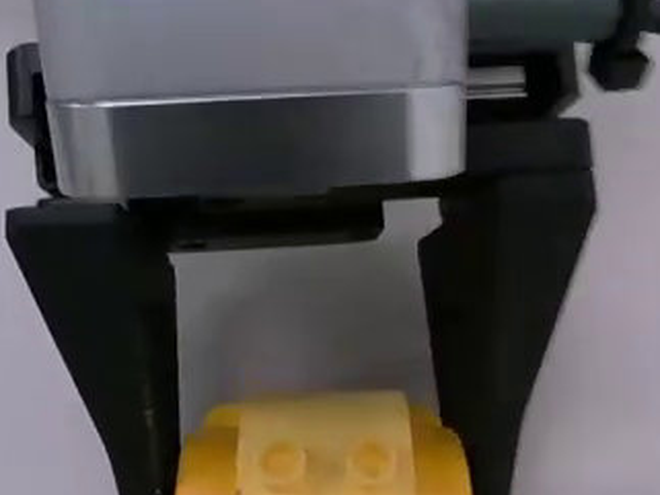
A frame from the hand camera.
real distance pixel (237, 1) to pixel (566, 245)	0.073 m
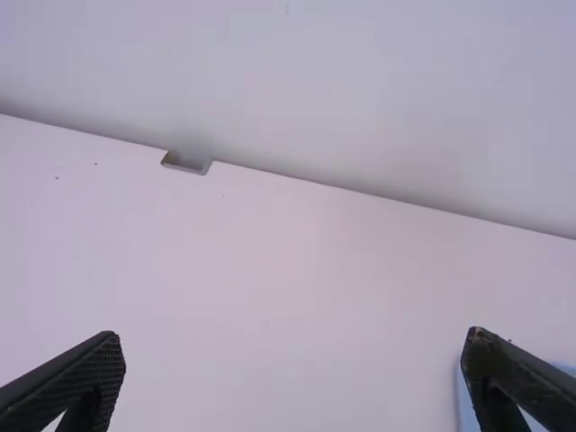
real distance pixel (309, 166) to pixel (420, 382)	0.291 m
